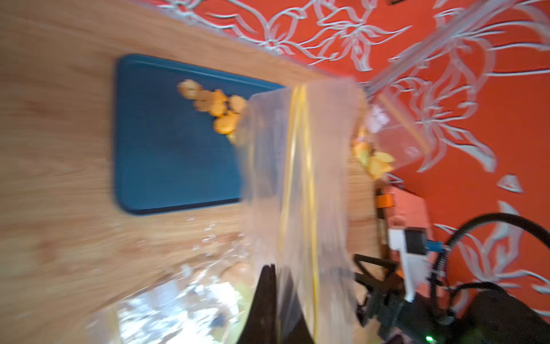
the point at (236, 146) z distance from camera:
39.8 cm
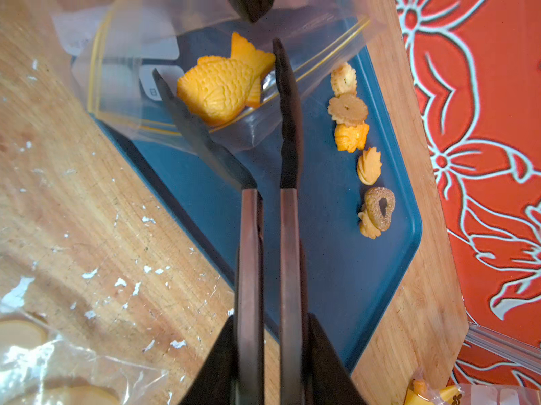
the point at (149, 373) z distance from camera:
16.9 cm
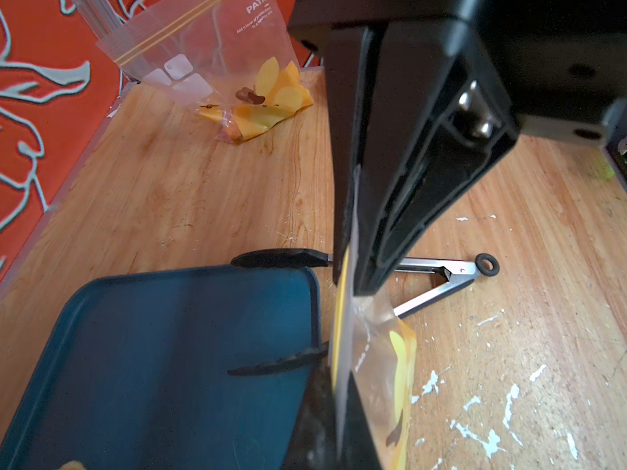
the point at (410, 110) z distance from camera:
7.9 cm
